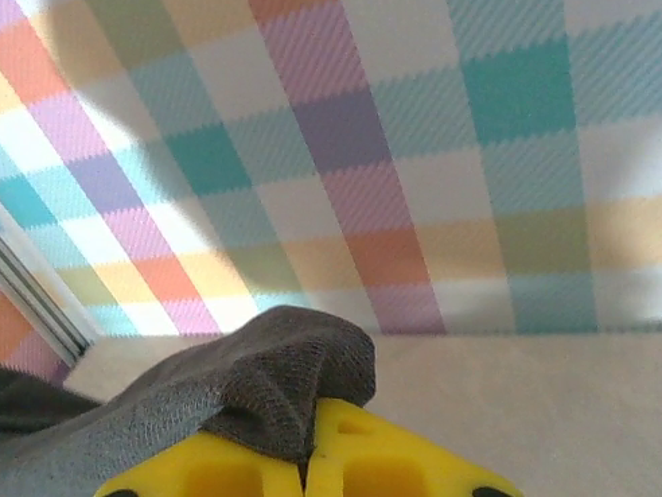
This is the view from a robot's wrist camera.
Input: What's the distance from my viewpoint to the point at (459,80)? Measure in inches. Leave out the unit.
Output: 19.5
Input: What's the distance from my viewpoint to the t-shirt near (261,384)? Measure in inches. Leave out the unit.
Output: 3.4
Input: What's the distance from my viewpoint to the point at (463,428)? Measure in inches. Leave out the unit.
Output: 23.0
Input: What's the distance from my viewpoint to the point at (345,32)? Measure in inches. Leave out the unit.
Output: 19.3
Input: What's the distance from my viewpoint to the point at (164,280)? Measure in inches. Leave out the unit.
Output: 31.3
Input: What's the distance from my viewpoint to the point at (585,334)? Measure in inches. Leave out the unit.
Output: 24.8
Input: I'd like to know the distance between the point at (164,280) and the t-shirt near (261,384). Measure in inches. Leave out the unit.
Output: 29.6
